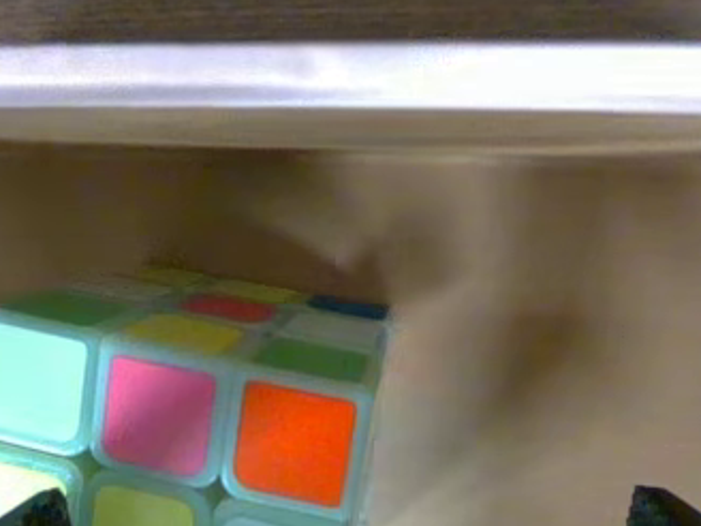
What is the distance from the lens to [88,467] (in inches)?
3.93

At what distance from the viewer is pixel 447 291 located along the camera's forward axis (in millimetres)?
143

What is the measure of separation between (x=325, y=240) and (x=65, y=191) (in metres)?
0.059

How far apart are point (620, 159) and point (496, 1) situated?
0.039 m

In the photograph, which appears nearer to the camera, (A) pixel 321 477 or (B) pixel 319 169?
(A) pixel 321 477

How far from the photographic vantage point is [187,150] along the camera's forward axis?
0.146 m

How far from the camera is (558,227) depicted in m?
0.138

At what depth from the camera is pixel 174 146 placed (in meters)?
0.146

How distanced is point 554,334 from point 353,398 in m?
0.061

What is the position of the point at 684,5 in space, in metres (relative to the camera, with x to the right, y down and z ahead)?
(0.062, -0.048, 0.131)

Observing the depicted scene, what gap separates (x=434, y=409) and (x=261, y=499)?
0.189 ft

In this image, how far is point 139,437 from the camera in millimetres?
99

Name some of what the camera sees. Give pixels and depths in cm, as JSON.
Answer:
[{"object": "cube", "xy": [169, 482], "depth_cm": 9.8}]

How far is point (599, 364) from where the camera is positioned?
0.461ft

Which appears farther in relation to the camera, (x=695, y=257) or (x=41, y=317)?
(x=695, y=257)

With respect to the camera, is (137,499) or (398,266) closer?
(137,499)

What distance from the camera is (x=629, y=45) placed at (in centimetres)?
13.3

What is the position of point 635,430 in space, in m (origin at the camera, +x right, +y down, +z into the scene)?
(0.058, 0.034, 0.141)
